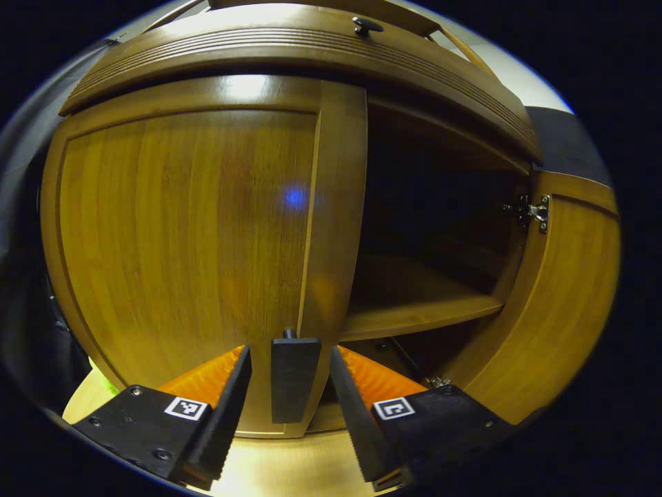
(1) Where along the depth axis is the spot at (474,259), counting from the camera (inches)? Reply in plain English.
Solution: Looking through the camera, the spot at (474,259) is about 11.5 in away.
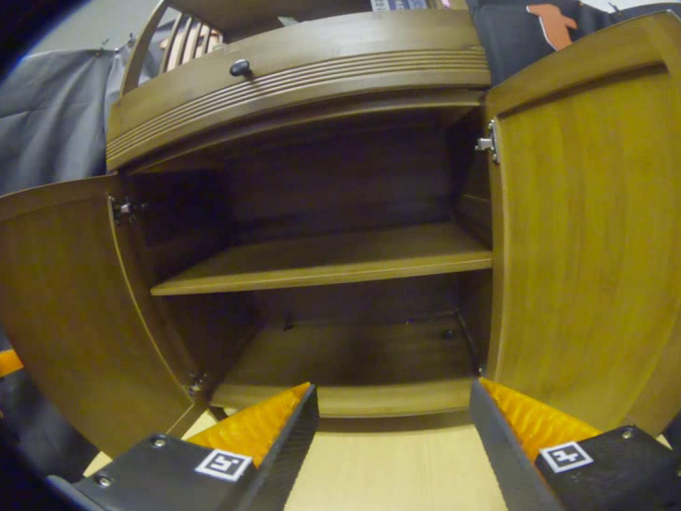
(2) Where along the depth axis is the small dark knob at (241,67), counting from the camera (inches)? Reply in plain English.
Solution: Looking through the camera, the small dark knob at (241,67) is about 10.5 in away.
